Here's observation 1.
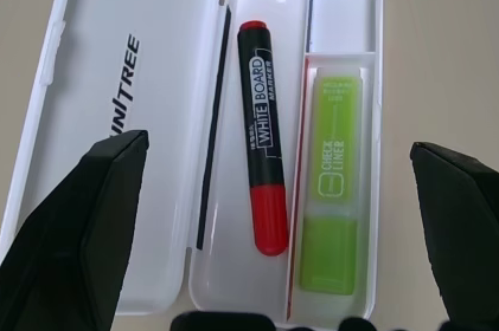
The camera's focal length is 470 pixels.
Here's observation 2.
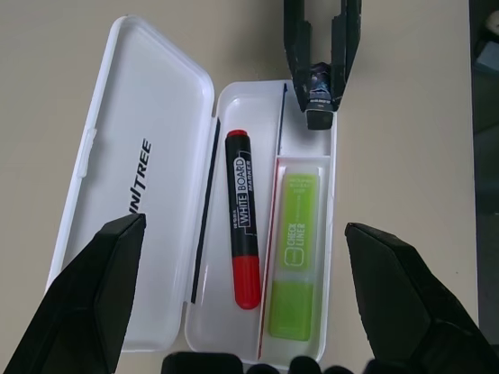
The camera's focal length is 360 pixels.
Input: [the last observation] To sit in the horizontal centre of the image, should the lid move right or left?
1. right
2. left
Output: 1
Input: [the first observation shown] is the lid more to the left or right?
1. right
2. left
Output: 2
